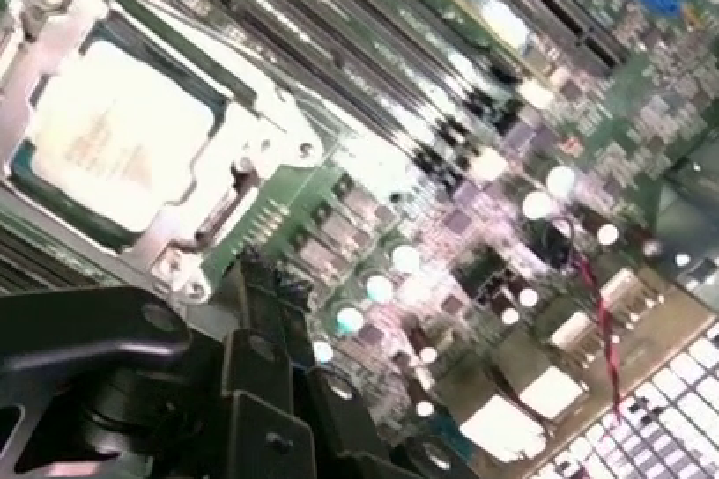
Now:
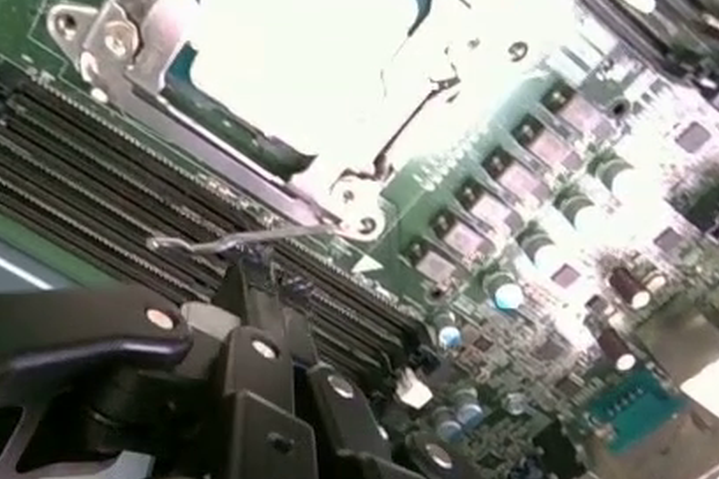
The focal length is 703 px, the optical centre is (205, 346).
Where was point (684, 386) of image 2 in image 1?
[466, 432]
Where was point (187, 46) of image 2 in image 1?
[27, 142]
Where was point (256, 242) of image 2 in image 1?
hidden
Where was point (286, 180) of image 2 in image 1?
[119, 253]
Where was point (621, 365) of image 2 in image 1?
[421, 412]
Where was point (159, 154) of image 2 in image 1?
[12, 228]
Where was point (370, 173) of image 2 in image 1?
[193, 247]
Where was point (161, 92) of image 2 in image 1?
[8, 178]
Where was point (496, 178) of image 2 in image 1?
[297, 253]
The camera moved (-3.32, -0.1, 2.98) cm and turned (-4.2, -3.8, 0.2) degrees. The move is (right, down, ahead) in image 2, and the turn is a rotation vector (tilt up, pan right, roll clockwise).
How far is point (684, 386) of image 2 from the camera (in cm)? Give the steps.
Same point in image 1: (466, 432)
Lens distortion: too large to triangulate
Depth: about 18.8 cm
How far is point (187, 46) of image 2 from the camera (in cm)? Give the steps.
Same point in image 1: (27, 142)
Lens distortion: small
Corrected for the turn = (27, 142) rotated by (4.2, 3.8, -0.2) degrees = (71, 89)
Disparity in x = 71 - 187 = -116 px
Pixels from centre = 71 - 205 = -134 px
Depth = (focal length * move right - pixels from centre * move ahead) / disparity = (703 * (-3.32) - (-134) * 2.98) / (-116) = (-2333.96 - (-399.32)) / (-116) = -1934.64 / (-116) = 16.7 cm
